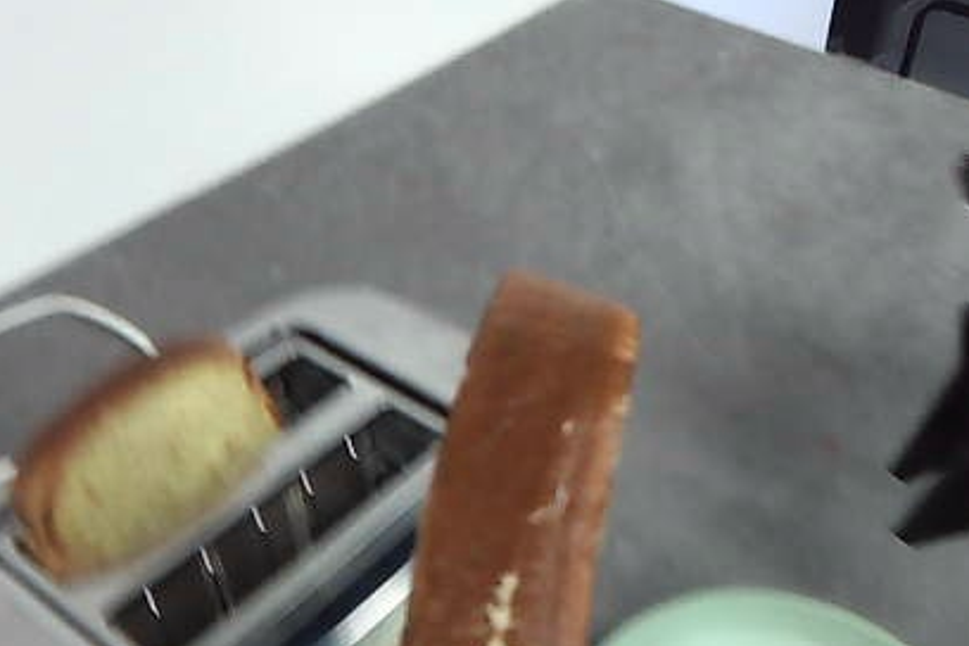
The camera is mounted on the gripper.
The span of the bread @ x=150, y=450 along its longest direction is 0.100 metres.
